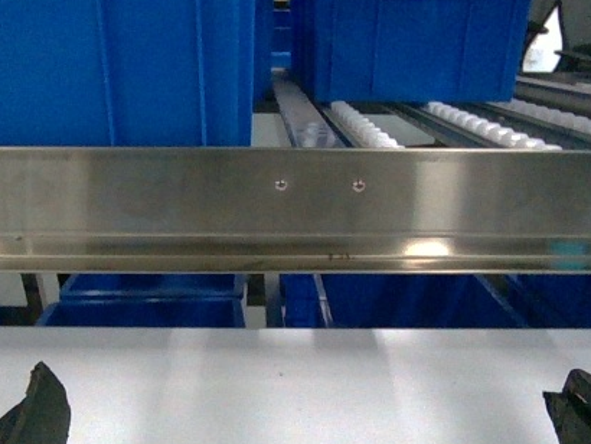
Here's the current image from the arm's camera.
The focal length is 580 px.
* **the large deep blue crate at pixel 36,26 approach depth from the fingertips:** 34.7 cm
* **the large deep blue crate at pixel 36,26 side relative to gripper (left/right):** left
